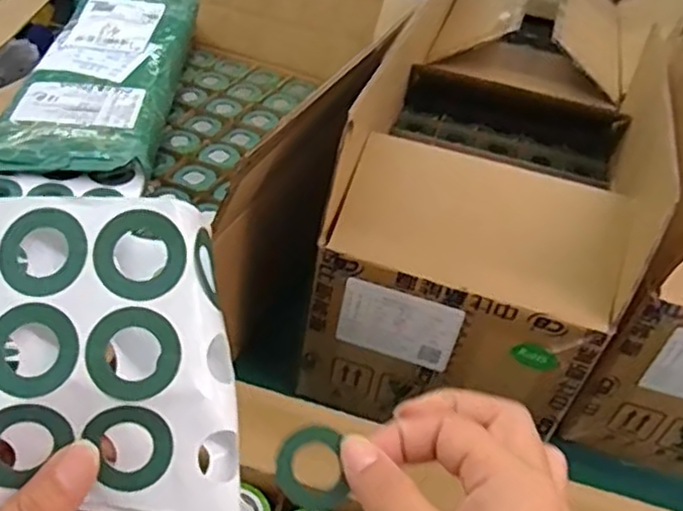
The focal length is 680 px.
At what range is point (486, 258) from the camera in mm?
463

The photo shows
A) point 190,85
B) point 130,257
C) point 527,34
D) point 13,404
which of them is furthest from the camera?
point 527,34

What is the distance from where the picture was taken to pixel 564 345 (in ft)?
1.465

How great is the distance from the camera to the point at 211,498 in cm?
23.1

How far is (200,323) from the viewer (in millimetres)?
235

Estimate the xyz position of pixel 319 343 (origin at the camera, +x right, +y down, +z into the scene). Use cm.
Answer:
(-1.7, 6.7, 51.1)

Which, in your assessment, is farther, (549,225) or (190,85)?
(190,85)

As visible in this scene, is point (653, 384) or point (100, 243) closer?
point (100, 243)

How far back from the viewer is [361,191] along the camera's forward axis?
1.564 ft

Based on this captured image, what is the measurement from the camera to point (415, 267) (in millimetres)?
456

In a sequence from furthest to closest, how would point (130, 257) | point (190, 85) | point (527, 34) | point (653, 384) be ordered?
point (527, 34)
point (190, 85)
point (653, 384)
point (130, 257)

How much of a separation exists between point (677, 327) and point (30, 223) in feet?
1.350

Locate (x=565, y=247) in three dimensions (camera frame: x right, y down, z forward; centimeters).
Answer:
(14.5, -0.4, 46.4)

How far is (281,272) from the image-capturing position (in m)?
0.563

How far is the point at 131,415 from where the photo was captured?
0.228 metres

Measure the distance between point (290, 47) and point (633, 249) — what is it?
1.213ft

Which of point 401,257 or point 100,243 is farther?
point 401,257

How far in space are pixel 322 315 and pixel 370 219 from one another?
0.263 ft

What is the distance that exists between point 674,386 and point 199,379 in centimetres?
39.0

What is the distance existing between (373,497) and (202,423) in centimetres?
6.5

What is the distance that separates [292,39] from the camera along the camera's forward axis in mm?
660

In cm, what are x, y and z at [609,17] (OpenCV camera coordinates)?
(31.1, -27.8, 84.8)

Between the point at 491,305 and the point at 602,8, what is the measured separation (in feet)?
1.845
